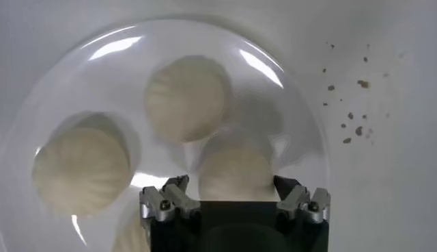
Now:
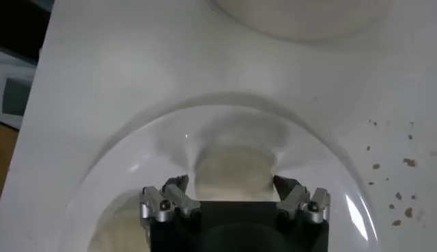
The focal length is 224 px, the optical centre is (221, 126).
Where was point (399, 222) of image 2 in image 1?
[349, 139]
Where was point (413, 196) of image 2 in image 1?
[364, 116]
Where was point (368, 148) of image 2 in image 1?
[324, 70]
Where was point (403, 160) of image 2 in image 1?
[357, 82]
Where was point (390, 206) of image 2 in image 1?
[342, 125]
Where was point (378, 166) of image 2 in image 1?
[333, 87]
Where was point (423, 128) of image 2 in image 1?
[378, 50]
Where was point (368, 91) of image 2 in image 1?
[326, 13]
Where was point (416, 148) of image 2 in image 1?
[370, 70]
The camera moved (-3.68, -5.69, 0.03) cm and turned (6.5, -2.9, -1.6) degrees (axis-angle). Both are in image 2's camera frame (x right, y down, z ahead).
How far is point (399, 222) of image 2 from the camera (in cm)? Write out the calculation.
Same point in image 1: (349, 139)
Lens distortion: small
Corrected for the turn = (349, 139) rotated by (-6.5, 2.9, 1.6) degrees = (366, 170)
Shift in y = 170 - 222 = -52 px
Pixels from centre = 170 - 126 = 44 px
Depth = (focal length × move down - pixels from centre × move ahead) / shift = (224 × (-5.69) - 44 × 0.03) / (-52) = (-1274.56 - 1.32) / (-52) = -1275.88 / (-52) = 24.5 cm
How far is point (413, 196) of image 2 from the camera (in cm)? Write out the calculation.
Same point in image 1: (364, 116)
Lens distortion: small
Corrected for the turn = (364, 116) rotated by (-6.5, 2.9, 1.6) degrees = (381, 146)
Shift in y = 146 - 196 = -50 px
Pixels from centre = 146 - 126 = 20 px
Depth = (focal length × move down - pixels from centre × move ahead) / shift = (224 × (-5.69) - 20 × 0.03) / (-50) = (-1274.56 - 0.6) / (-50) = -1275.16 / (-50) = 25.5 cm
